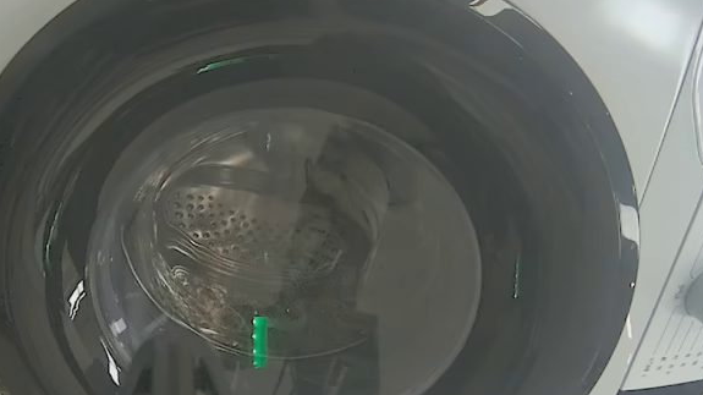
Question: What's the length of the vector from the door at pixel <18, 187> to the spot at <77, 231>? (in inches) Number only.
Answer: 2.2

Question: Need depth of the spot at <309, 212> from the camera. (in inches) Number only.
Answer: 18.9

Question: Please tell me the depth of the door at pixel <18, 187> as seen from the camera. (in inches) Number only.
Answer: 14.3

